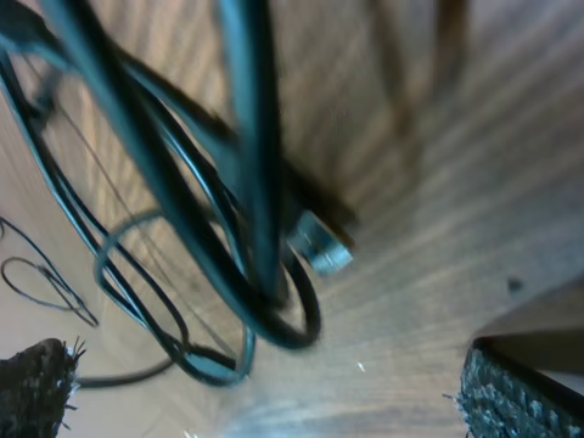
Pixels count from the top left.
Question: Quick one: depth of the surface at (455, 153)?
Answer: Approximately 7.0 cm.

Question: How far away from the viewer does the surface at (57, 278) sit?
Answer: Approximately 59.4 cm.

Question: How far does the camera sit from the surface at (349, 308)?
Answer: Approximately 12.3 cm.

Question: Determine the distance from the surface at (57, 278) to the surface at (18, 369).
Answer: Approximately 60.9 cm.

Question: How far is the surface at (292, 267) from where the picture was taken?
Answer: Approximately 12.4 cm.

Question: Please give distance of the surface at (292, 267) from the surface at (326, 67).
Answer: Approximately 6.6 cm.

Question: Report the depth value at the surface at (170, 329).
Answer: Approximately 28.8 cm.

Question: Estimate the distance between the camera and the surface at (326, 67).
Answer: Approximately 7.4 cm.

